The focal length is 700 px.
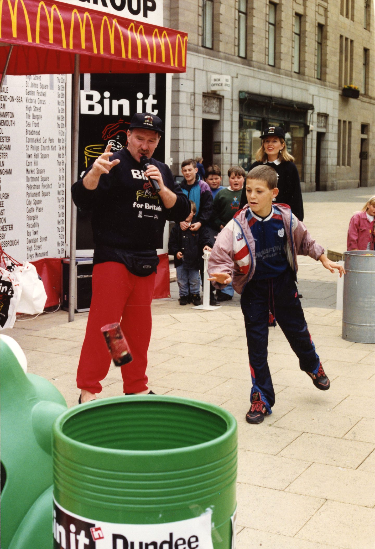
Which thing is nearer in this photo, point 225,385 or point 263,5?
point 225,385

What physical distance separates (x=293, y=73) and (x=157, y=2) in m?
23.1

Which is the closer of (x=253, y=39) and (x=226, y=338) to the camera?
(x=226, y=338)

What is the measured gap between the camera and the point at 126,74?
8031mm

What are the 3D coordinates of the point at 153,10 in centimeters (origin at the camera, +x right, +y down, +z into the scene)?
(-40, -310, 819)

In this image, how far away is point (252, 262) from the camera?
172 inches

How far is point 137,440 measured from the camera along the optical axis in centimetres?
189

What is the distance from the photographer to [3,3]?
205 inches

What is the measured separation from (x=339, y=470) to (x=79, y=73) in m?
4.73

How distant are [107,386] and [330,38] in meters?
31.9

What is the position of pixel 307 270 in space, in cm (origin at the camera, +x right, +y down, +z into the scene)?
(196, -6, 1141)

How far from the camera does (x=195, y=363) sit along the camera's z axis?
5.86 metres

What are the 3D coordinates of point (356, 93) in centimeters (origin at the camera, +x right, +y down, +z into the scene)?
(907, -970, 3731)

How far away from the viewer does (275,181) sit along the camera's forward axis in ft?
14.4

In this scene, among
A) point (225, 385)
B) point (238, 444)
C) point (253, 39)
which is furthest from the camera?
point (253, 39)

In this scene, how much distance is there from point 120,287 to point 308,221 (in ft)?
50.3

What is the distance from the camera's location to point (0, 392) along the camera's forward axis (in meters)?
2.08

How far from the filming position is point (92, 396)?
4.35 m

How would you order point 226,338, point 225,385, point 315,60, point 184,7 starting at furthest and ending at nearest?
point 315,60, point 184,7, point 226,338, point 225,385

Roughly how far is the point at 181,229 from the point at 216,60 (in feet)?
53.5

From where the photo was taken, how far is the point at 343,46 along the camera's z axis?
1406 inches

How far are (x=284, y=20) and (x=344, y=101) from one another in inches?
396

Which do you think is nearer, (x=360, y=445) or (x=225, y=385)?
(x=360, y=445)
